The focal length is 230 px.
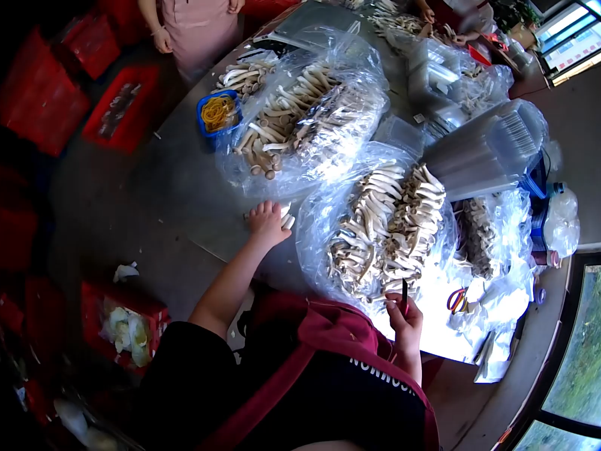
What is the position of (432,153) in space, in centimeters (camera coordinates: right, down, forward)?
(40.8, -22.9, 61.3)

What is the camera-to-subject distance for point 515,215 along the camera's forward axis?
522 millimetres

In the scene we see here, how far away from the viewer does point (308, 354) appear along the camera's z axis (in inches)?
8.51

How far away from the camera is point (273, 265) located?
2.016ft

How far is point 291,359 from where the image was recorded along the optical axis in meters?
0.203

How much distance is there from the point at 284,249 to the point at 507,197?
0.759 metres

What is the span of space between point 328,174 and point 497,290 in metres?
0.851

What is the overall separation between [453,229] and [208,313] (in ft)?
2.362

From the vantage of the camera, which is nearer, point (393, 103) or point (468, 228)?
point (468, 228)

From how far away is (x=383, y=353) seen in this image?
1.566 feet

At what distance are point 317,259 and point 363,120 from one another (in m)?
0.380

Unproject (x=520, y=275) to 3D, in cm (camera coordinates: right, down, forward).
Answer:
(95.7, 22.4, 65.1)

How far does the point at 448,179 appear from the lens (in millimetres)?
615

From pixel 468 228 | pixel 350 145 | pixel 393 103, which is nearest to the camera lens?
pixel 350 145

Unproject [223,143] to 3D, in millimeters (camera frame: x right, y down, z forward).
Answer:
(-209, -216, 564)

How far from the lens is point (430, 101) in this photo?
63.0 cm

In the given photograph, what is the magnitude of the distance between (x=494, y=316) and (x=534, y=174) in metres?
0.741

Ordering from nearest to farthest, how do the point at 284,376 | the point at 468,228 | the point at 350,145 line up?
the point at 284,376 → the point at 350,145 → the point at 468,228

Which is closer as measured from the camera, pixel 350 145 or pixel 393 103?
pixel 350 145

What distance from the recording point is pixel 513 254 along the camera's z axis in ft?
1.814

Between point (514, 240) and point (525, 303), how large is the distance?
35.8 cm

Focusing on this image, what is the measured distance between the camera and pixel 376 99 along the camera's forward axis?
558 mm

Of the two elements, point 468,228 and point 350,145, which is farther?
point 468,228
